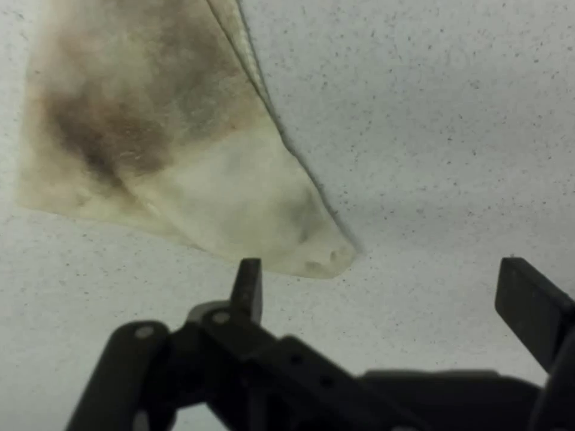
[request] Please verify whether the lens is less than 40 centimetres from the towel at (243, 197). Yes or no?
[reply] yes
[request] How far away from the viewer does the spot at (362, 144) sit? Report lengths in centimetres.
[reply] 27.9 centimetres
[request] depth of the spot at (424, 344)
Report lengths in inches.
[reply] 15.9 inches
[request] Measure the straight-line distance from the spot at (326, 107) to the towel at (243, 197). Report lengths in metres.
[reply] 0.078 metres
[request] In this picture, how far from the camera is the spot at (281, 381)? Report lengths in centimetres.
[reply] 8.5 centimetres
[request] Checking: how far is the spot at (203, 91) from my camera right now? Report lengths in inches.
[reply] 9.8 inches
